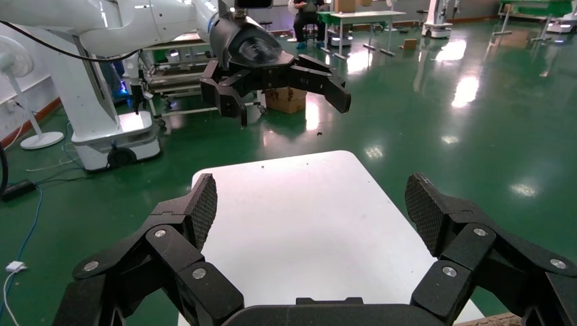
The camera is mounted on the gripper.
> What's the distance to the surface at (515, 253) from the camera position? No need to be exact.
0.09 m
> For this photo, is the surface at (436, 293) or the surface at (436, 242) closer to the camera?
the surface at (436, 293)
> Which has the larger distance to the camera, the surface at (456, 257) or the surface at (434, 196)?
the surface at (434, 196)
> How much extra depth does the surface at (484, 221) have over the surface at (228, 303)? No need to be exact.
0.03 m
